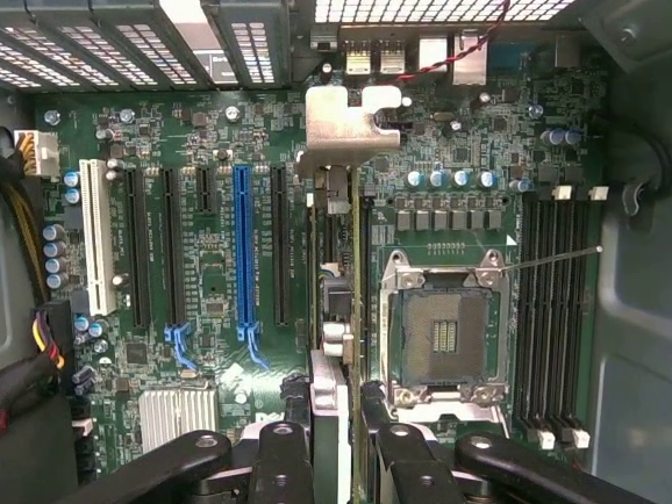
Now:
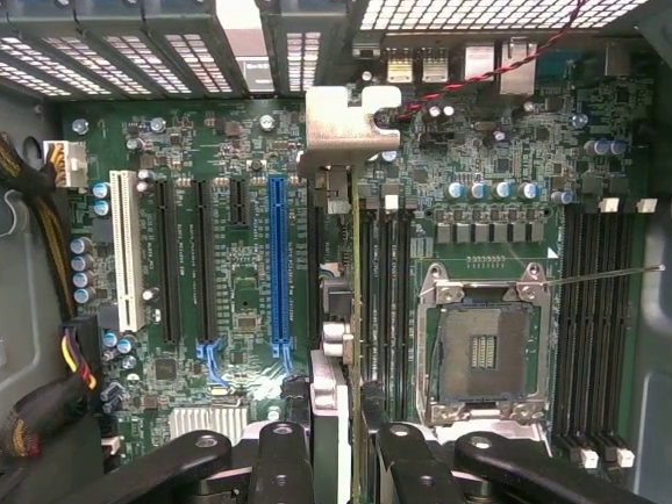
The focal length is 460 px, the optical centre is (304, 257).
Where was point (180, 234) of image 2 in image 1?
[150, 221]
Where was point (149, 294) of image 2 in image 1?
[119, 279]
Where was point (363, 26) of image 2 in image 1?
[317, 18]
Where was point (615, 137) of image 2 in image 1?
[571, 127]
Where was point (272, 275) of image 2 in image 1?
[238, 261]
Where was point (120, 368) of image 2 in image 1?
[92, 352]
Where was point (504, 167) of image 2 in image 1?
[462, 157]
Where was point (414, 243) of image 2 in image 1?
[376, 230]
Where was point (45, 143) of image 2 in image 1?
[16, 132]
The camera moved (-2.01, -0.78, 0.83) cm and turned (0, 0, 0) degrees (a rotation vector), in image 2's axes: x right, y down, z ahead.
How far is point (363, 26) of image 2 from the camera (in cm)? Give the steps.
In image 1: (317, 18)
Lens distortion: small
With the camera's turn undone = (317, 18) rotated by (0, 0, 0) degrees = (317, 18)
Shift in x = 317 - 363 = -46 px
Pixels from centre = 317 - 304 = 13 px
Depth = (focal length · move right - pixels from centre · move ahead) / shift = (460 · (-2.01) - 13 · 0.83) / (-46) = (-924.6 - 10.79) / (-46) = -935.39 / (-46) = 20.3 cm
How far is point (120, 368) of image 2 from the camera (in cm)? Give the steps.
In image 1: (92, 352)
Lens distortion: small
With the camera's turn undone = (92, 352) rotated by (0, 0, 0) degrees = (92, 352)
Shift in x = 92 - 120 = -28 px
Pixels from centre = 92 - 304 = -212 px
Depth = (focal length · move right - pixels from centre · move ahead) / shift = (460 · (-2.01) - (-212) · 0.83) / (-28) = (-924.6 - (-175.96)) / (-28) = -748.64 / (-28) = 26.7 cm
